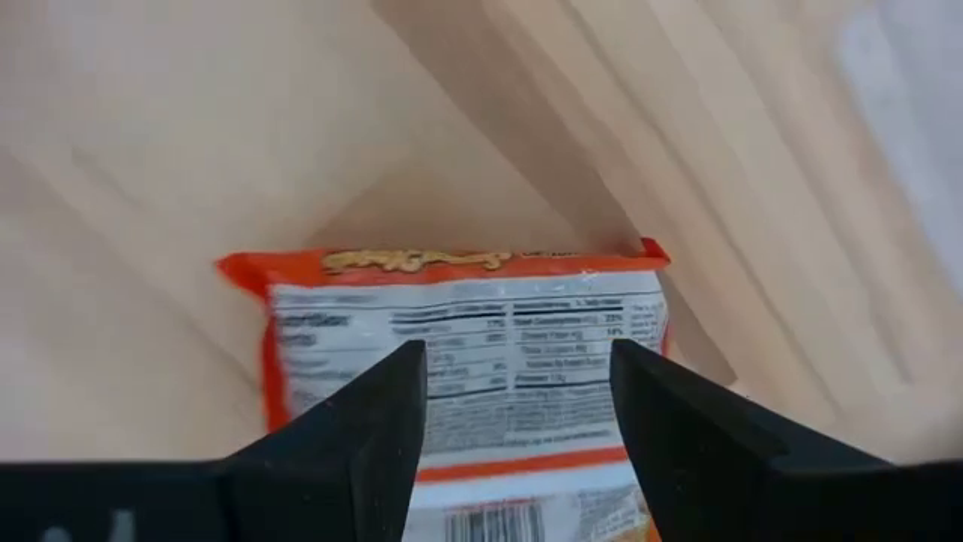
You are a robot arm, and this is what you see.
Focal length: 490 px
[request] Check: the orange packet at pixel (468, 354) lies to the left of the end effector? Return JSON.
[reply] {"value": true}
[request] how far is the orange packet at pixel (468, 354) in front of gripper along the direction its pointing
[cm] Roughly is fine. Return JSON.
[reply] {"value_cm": 3}
